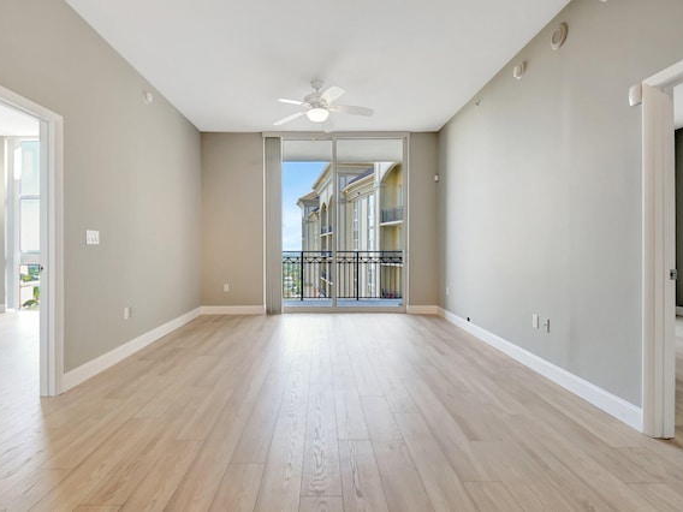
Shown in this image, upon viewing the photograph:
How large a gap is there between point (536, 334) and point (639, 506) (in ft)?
6.21

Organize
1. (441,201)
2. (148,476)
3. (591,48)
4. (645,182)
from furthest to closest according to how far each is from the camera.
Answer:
(441,201) → (591,48) → (645,182) → (148,476)

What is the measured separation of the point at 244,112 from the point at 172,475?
4.62 meters

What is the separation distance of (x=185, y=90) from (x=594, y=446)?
5052mm

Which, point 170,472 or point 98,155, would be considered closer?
point 170,472

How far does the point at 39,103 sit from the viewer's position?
2565 millimetres

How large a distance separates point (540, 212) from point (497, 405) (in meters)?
1.74

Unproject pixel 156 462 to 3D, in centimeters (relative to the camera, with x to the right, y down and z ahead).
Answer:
(-93, 104, 183)

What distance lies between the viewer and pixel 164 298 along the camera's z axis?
4.66 metres

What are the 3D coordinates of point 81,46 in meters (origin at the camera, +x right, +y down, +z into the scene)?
(-2.17, -1.75, 2.99)

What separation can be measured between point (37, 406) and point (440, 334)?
4062 millimetres

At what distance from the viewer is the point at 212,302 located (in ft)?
20.0

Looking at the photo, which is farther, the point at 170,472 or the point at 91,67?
the point at 91,67

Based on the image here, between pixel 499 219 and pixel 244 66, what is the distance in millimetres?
3179

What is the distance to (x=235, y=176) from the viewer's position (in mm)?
6127

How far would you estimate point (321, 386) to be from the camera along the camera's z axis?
2.91 metres

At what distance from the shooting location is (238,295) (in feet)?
20.1

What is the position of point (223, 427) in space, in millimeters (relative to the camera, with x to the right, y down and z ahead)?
(-721, 1040, 2212)

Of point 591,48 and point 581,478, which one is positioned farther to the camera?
point 591,48

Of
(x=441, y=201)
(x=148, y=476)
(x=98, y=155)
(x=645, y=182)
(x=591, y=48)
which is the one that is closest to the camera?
(x=148, y=476)

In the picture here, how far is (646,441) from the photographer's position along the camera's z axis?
213 centimetres

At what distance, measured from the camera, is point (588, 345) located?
2.72m

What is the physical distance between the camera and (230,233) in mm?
6128
